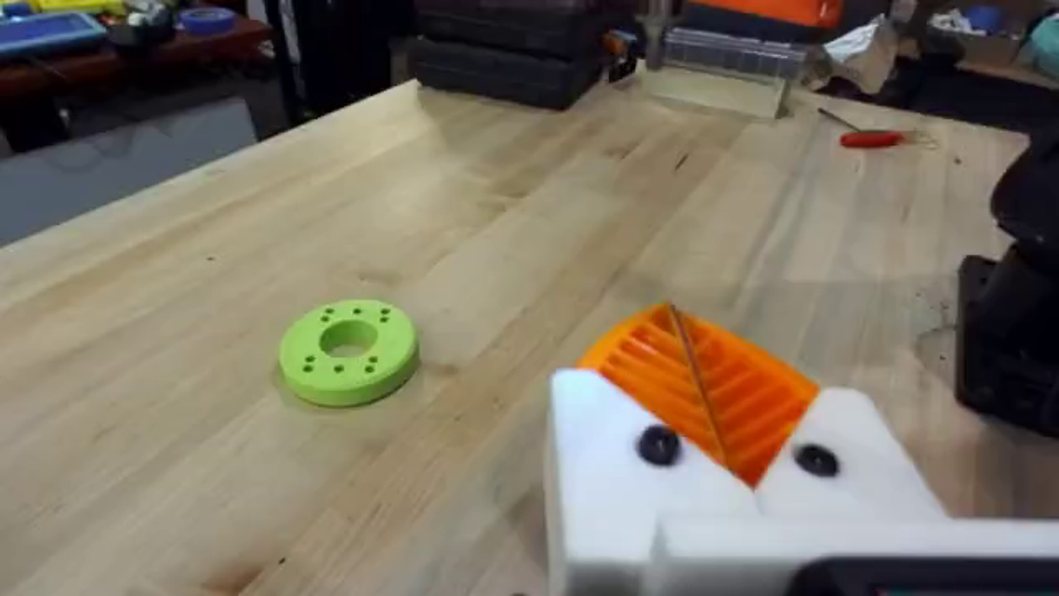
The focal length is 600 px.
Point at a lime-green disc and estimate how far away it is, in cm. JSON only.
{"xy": [351, 346], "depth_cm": 41.6}
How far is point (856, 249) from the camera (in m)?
0.544
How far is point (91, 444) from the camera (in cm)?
35.1
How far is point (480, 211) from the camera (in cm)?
58.1
